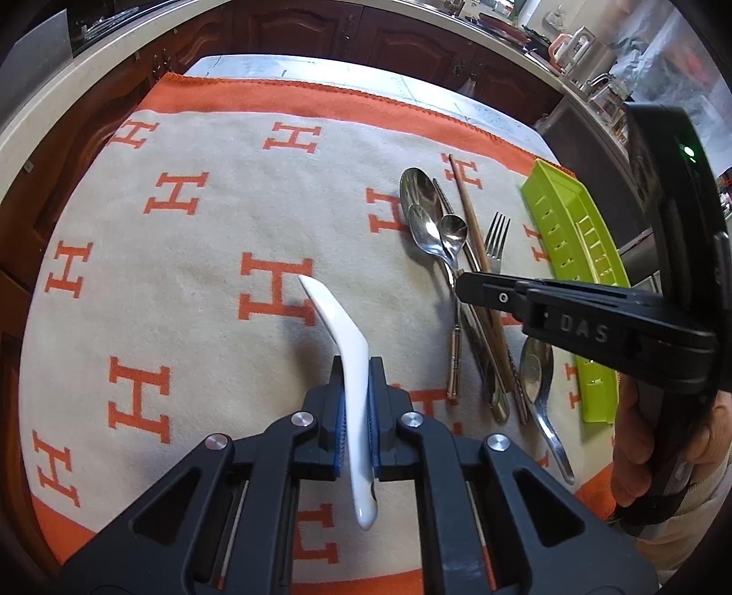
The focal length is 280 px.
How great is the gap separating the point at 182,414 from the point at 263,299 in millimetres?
80

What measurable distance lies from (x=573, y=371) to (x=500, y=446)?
209mm

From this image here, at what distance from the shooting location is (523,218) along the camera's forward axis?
25.4cm

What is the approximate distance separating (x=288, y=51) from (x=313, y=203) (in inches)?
28.23

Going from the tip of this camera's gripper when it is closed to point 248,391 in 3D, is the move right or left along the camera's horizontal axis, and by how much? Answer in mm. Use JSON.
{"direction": "left", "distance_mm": 57}

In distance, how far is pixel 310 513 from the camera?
0.110m

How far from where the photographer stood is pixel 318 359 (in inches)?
5.82

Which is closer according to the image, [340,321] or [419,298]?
[340,321]

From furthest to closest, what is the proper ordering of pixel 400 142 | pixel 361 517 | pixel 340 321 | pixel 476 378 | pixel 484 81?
pixel 484 81 → pixel 400 142 → pixel 476 378 → pixel 340 321 → pixel 361 517

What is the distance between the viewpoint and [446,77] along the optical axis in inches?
25.59

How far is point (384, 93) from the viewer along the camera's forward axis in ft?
0.999

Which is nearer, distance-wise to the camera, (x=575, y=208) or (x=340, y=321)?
(x=340, y=321)

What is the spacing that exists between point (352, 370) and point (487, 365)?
11.0cm

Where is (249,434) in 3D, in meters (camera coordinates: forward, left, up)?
(0.121, 0.056, -0.074)

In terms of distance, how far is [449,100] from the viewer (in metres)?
0.352

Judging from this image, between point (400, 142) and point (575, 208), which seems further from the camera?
point (575, 208)

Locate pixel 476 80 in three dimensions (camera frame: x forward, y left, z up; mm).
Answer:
(645, -366, 647)

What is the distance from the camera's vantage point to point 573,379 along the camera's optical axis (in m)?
0.188

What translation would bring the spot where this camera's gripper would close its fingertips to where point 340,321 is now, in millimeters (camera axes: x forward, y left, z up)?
(-16, 7, 21)

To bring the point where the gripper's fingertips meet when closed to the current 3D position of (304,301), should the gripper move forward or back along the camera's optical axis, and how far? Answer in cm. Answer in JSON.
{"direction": "forward", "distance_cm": 2.9}

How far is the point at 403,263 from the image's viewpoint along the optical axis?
0.615 feet

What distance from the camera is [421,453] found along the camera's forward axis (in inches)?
2.55

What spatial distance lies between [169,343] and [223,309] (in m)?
0.038

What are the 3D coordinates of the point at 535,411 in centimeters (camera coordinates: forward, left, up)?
(15.8, -12.6, -8.8)

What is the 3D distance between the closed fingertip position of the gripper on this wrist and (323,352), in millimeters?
27

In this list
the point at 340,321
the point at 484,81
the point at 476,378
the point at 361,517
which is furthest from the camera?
the point at 484,81
